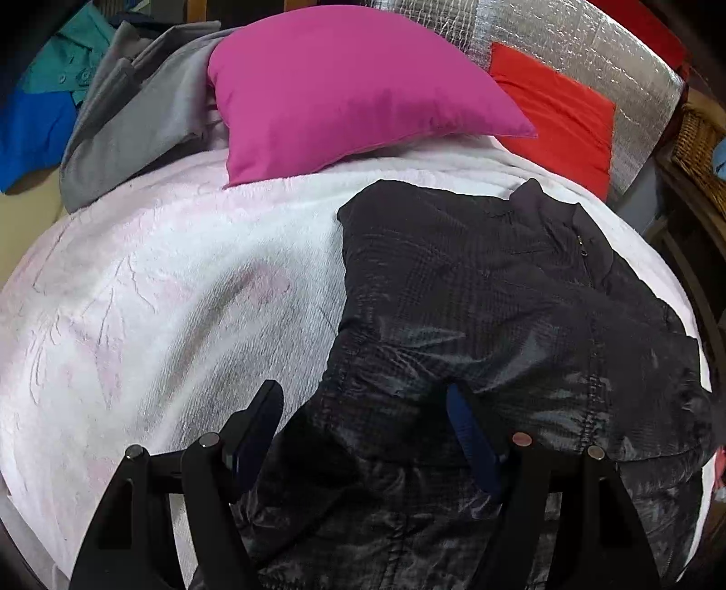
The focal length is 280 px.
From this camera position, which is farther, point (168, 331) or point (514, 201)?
point (514, 201)

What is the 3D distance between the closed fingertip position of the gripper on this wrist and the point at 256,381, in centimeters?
6.0

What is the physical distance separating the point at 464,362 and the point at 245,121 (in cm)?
28.4

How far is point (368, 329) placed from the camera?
0.411 feet

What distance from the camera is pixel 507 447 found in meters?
0.07

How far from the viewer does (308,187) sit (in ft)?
0.76

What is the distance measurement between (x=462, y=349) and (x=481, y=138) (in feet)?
1.27

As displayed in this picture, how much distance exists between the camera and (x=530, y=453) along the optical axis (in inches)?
2.43

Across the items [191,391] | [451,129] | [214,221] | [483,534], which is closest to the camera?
[483,534]

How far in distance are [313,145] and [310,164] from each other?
0.02m

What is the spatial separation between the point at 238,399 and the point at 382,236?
12.3 centimetres

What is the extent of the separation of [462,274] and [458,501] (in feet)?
0.38

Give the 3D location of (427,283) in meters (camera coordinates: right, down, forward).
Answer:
(0.033, -0.014, 0.139)

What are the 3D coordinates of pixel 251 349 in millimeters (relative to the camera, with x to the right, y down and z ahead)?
(-64, 22, 151)

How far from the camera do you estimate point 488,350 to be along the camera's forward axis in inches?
4.64

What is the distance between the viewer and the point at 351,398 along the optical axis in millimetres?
108

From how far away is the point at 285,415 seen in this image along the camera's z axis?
0.439ft

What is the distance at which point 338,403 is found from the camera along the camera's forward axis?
10.7 centimetres

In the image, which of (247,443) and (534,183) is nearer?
(247,443)

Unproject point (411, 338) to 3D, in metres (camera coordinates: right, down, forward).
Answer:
(0.021, 0.012, 0.120)

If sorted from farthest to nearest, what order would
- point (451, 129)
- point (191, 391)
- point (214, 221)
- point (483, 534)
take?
point (451, 129), point (214, 221), point (191, 391), point (483, 534)

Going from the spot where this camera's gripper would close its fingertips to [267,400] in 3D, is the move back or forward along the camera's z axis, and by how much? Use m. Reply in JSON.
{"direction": "back", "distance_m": 0.037}

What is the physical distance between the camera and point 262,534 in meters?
0.08

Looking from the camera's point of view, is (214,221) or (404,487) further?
(214,221)

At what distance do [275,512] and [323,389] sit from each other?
0.06 metres

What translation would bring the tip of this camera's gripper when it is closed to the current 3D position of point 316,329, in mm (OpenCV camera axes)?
(-27, -24, 34)

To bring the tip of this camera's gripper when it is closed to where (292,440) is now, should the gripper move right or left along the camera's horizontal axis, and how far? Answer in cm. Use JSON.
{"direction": "left", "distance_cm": 2.9}
